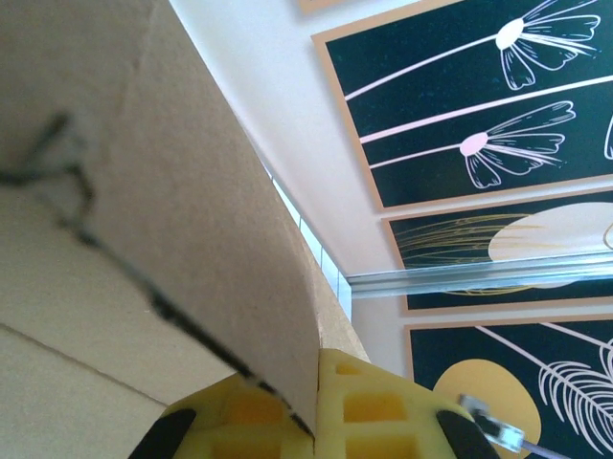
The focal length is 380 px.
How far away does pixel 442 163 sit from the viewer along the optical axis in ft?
1.67

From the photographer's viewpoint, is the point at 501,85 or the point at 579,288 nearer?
the point at 501,85

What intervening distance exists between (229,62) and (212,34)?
3.2 cm

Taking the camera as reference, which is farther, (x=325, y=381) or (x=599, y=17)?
(x=599, y=17)

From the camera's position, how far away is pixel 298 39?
361 mm

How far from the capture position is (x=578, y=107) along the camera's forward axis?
0.42 m

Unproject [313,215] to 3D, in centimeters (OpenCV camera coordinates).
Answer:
(1.5, -2.7, 63.6)

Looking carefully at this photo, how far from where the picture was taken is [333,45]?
366 millimetres

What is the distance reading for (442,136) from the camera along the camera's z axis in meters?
0.47

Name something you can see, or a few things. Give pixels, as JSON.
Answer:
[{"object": "sheet", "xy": [145, 191]}]

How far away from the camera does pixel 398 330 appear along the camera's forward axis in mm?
796

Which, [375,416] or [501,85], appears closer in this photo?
[375,416]

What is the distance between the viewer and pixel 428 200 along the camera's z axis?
23.13 inches

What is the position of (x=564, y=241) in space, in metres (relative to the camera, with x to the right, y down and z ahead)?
(0.467, 0.018, 0.675)

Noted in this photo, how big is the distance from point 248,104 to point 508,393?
2.172ft

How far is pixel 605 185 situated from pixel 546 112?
20.2 centimetres

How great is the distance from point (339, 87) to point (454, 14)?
12.7 cm

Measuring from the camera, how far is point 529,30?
1.126 feet
